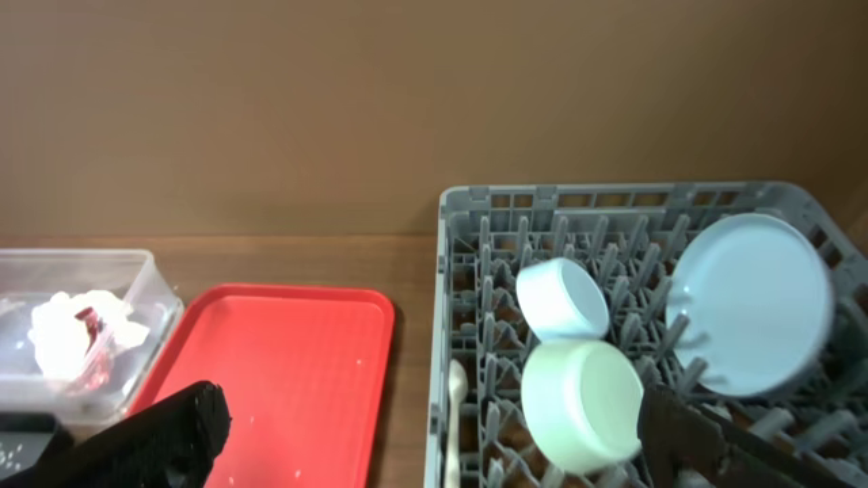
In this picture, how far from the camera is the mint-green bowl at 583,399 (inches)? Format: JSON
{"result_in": 13.5}
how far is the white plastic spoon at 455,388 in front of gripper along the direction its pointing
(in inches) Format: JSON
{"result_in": 11.9}
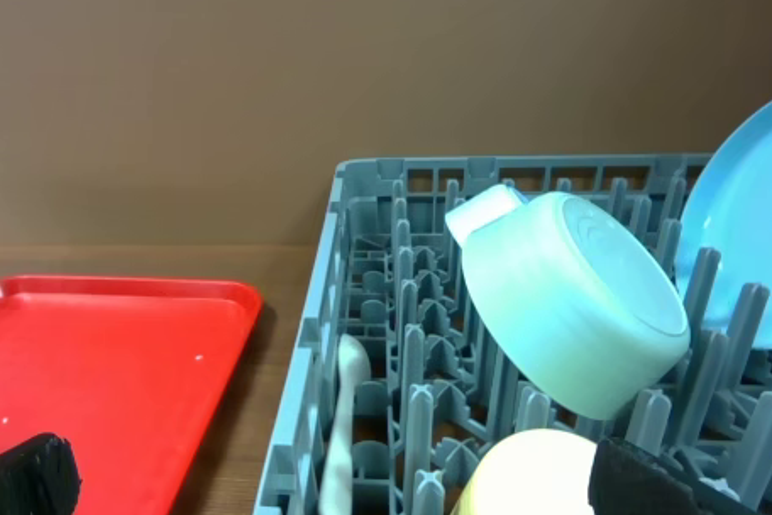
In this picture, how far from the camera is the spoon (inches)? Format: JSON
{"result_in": 12.3}
